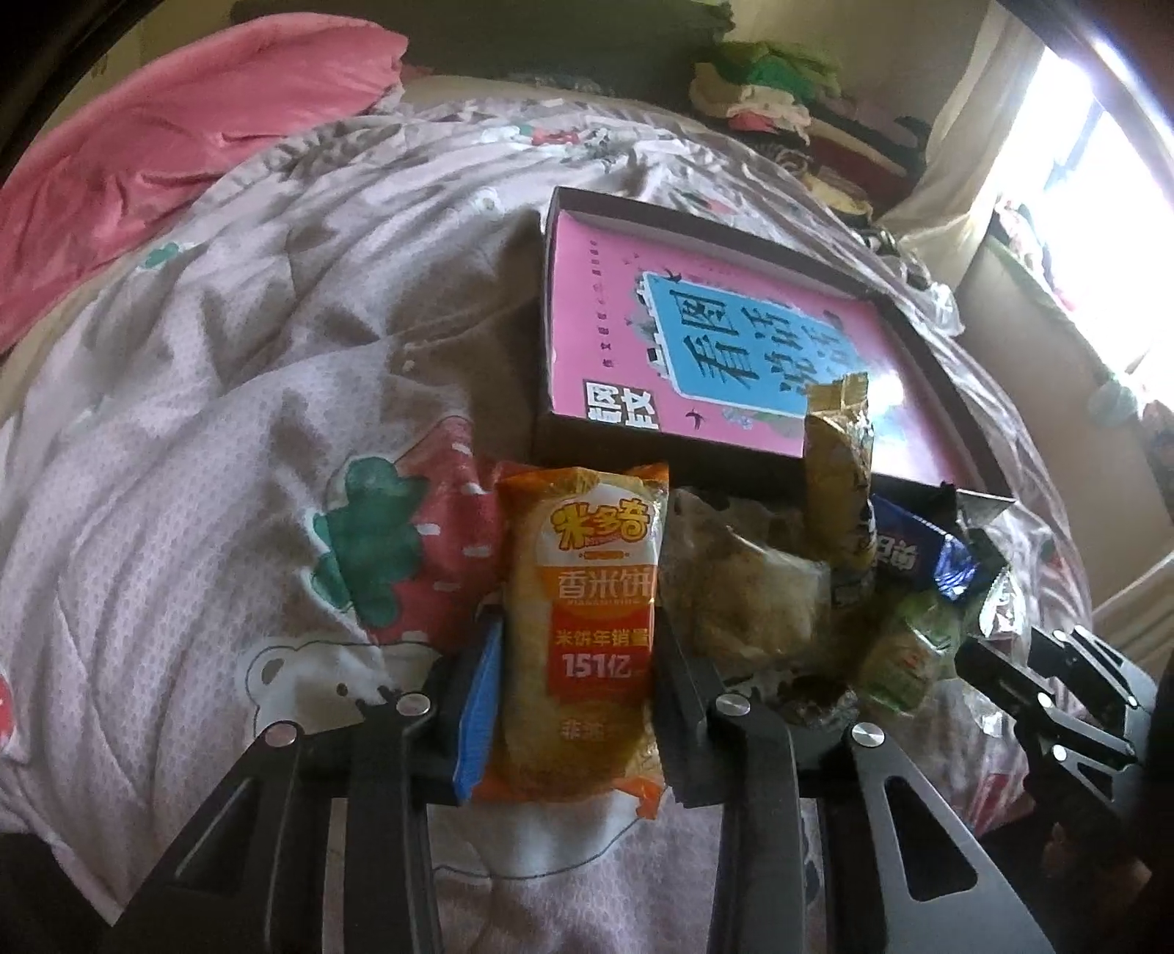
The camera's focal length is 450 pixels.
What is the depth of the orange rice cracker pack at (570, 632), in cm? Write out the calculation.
True size ~ 3.7 cm
Endpoints: (504, 627), (653, 640)
Apparent size = sqrt((653 - 504)**2 + (640 - 627)**2) = 150 px
Distance = focal length * true size / apparent size = 450 * 3.7 / 150 = 11.1 cm
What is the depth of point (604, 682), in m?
0.102
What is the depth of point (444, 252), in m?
0.209
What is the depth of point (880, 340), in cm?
29.7
